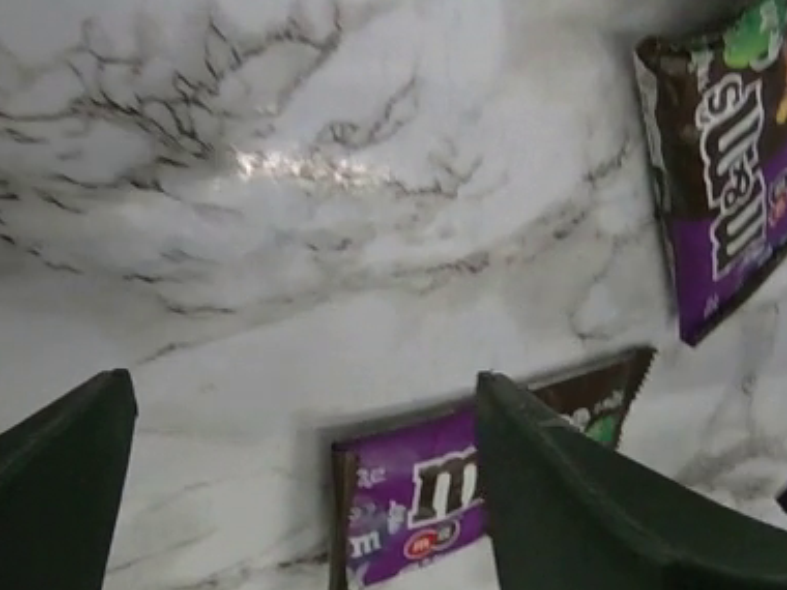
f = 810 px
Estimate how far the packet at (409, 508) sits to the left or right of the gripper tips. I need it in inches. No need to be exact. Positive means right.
+1

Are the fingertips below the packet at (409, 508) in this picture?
no

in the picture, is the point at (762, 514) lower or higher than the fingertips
lower

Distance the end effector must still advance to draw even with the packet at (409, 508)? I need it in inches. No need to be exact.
1

